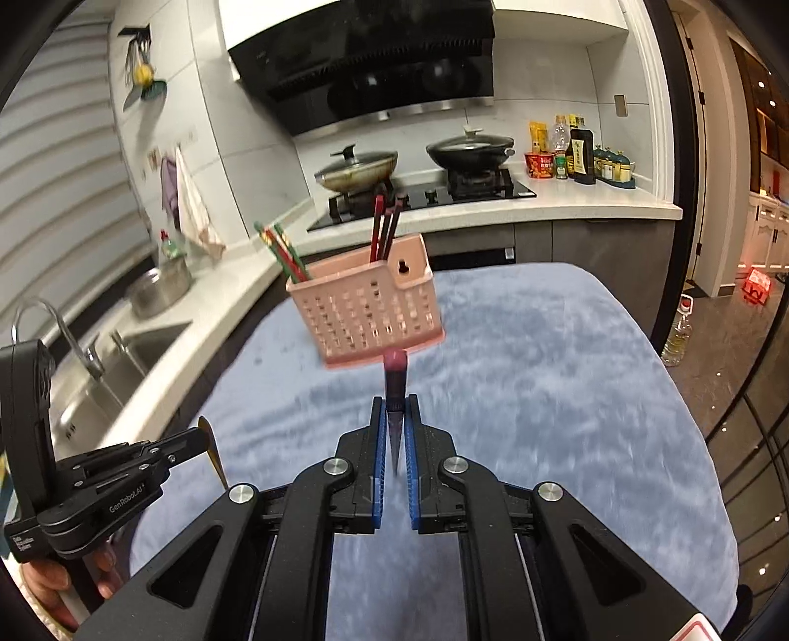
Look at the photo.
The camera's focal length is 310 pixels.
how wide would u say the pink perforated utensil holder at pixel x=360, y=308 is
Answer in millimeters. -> 181
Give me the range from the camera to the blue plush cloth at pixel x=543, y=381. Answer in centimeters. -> 33
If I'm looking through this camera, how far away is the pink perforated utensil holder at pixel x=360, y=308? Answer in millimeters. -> 396
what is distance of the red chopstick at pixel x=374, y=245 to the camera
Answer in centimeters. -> 35
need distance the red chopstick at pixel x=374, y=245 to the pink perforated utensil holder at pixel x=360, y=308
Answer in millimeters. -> 87
